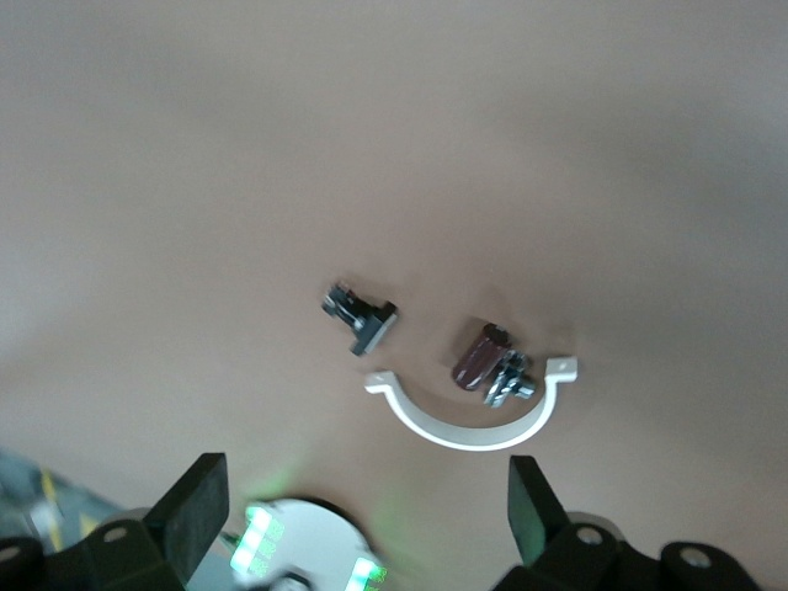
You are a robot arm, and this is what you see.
What is the distance between the camera and the white curved clip (mm)? Tell me briefly. About 413 mm.
Left or right: where is the white curved clip relative to the jaws? Answer in a sentence. The answer is right.
